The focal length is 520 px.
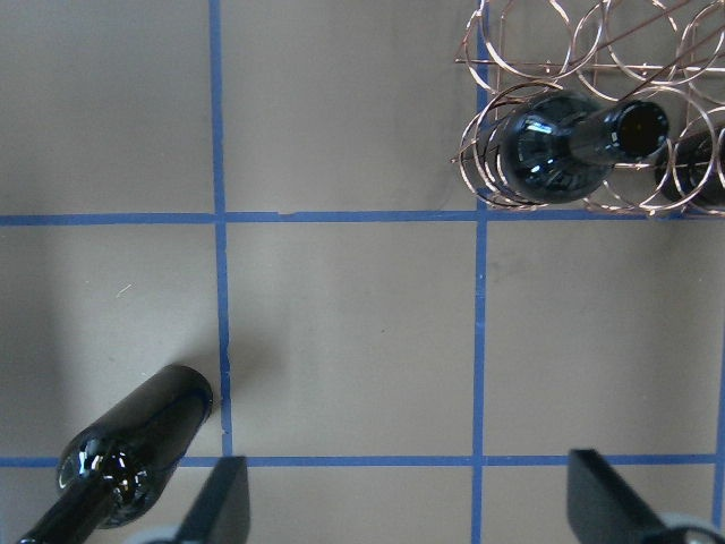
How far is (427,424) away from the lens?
50.9 cm

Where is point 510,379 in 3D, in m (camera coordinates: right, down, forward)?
(0.136, 0.107, 0.504)

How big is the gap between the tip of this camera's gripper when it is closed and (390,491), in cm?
39.1

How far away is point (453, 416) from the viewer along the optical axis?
1.668 feet

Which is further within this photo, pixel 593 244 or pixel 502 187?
pixel 593 244

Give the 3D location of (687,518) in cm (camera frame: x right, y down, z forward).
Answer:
(31.6, 24.9, 51.7)

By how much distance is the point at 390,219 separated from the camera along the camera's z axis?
48.9 cm

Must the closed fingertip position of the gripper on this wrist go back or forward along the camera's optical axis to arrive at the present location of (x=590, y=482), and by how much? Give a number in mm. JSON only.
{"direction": "back", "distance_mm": 29}

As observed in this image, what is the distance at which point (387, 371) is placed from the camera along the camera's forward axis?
19.85 inches

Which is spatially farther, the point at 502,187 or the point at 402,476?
the point at 402,476

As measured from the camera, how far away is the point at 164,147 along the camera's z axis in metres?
0.483

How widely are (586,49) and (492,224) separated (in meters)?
0.179

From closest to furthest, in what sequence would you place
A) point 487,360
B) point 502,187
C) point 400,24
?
point 502,187 < point 400,24 < point 487,360

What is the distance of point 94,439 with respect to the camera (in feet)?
1.136

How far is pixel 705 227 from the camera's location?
48.8 centimetres

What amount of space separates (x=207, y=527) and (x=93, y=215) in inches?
17.90

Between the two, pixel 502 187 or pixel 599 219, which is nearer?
pixel 502 187

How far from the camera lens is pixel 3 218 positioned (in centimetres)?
49.1

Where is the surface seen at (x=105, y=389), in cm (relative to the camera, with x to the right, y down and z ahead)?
(-25.6, 11.8, 50.9)

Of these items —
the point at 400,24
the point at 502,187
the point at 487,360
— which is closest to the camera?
the point at 502,187

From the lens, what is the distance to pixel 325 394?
0.507 meters

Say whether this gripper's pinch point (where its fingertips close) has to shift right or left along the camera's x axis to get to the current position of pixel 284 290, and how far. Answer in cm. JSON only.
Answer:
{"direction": "left", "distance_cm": 9.1}

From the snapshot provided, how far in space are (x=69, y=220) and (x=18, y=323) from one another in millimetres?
113

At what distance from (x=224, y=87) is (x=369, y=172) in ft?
0.502

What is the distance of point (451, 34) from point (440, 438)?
0.378 m

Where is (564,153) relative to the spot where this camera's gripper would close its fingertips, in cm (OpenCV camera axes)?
(10.0, -12.5, 13.7)

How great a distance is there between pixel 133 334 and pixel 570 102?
0.428m
